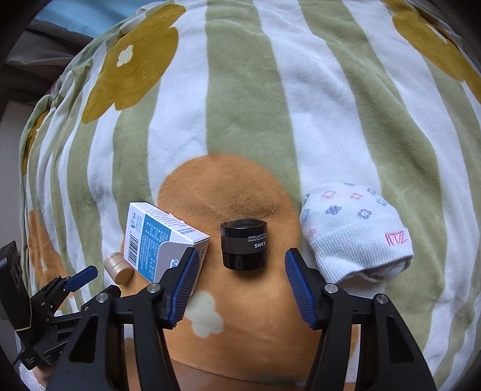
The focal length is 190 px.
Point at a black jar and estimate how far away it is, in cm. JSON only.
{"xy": [244, 245], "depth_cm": 12.2}
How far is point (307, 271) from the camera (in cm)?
8.9
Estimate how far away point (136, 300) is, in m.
0.069
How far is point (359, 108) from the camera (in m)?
0.115
